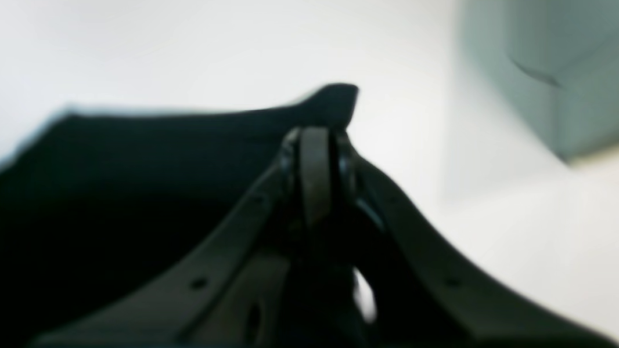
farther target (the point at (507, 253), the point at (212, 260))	The point at (507, 253)
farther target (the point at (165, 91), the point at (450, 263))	The point at (165, 91)
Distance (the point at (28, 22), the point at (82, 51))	4.8 centimeters
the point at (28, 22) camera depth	26.1 centimeters
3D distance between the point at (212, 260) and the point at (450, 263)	4.8 centimeters
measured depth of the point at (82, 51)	26.0 centimeters
